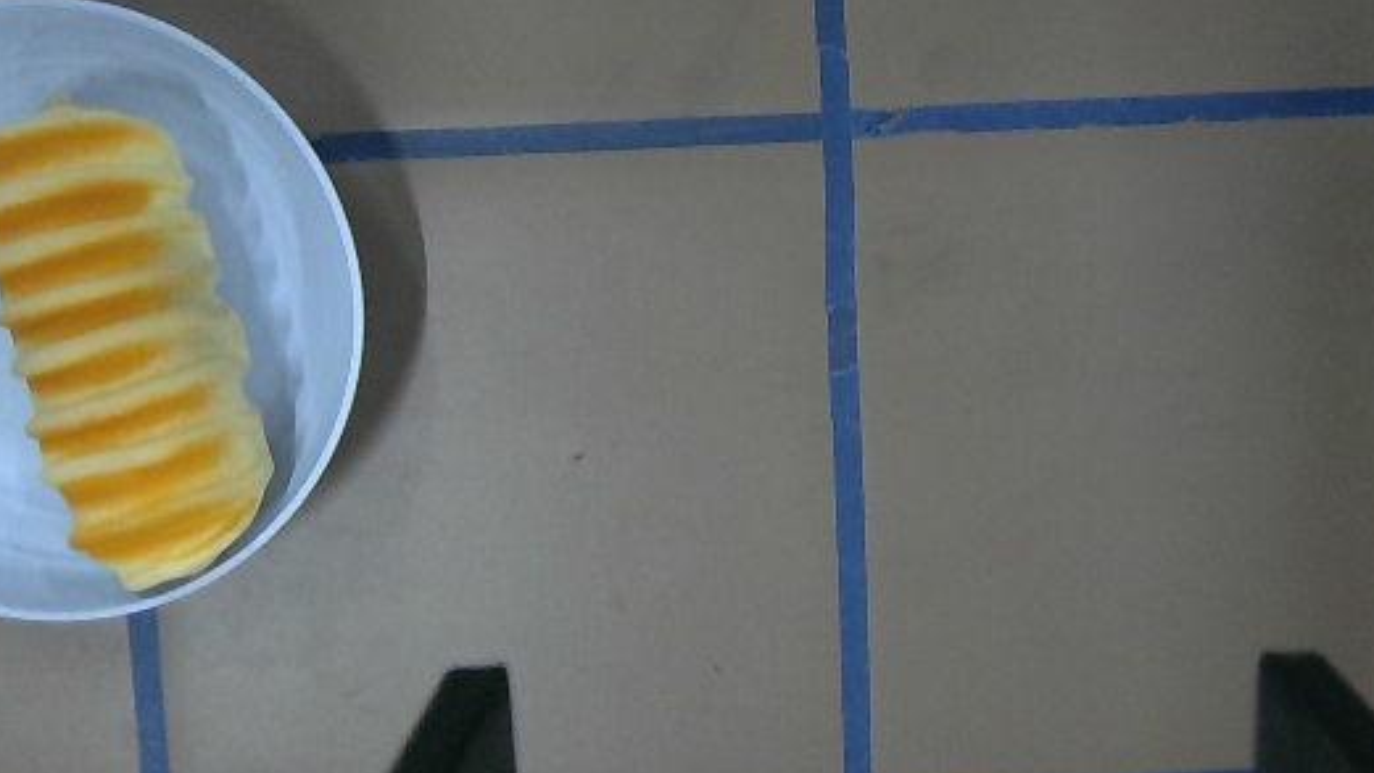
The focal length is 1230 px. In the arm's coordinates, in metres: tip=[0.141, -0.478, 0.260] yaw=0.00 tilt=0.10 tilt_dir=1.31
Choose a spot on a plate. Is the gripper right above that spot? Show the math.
Plate: at (17, 54)
Going straight down, the gripper lands at: (804, 403)
Error right in the image ~ -0.254 m
Error up in the image ~ 0.123 m
Image right, in the arm's axes = (cos(yaw), sin(yaw)) = (cos(0.00), sin(0.00)) = (1.000, 0.000)
Image up, in the arm's axes = (-sin(yaw), cos(yaw)) = (0.000, 1.000)
Move = error right * image right + error up * image up = -0.254 * (1.000, 0.000) + 0.123 * (0.000, 1.000) = (-0.254, 0.123) m
Goal = tip + move = (0.141, -0.478) + (-0.254, 0.123) = (-0.113, -0.355) m
Distance to move = sqrt((-0.254)**2 + 0.123**2) = 0.282 m
Lined up (within 0.02 m)? 0.282 >= 0.02, so no
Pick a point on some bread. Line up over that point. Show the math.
Bread: at (98, 259)
Going straight down, the gripper lands at: (804, 403)
Error right in the image ~ -0.214 m
Error up in the image ~ 0.055 m
Image right, in the arm's axes = (cos(yaw), sin(yaw)) = (cos(0.00), sin(0.00)) = (1.000, 0.000)
Image up, in the arm's axes = (-sin(yaw), cos(yaw)) = (0.000, 1.000)
Move = error right * image right + error up * image up = -0.214 * (1.000, 0.000) + 0.055 * (0.000, 1.000) = (-0.214, 0.055) m
Goal = tip + move = (0.141, -0.478) + (-0.214, 0.055) = (-0.073, -0.423) m
Distance to move = sqrt((-0.214)**2 + 0.055**2) = 0.221 m
Lined up to begin with (within 0.02 m)? 0.221 >= 0.02, so no
